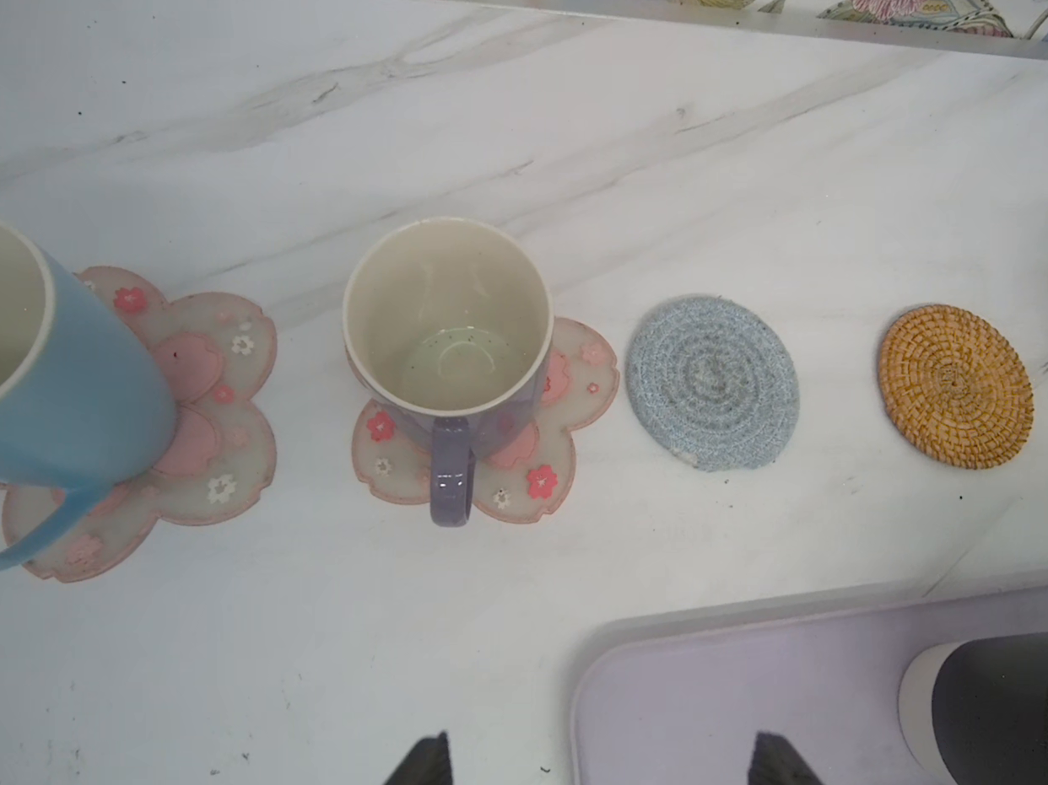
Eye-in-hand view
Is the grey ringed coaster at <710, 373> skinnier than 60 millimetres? Nope.
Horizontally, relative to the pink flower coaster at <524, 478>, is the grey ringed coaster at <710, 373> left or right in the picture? Right.
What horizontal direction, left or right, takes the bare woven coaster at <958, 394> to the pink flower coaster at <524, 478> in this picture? Left.
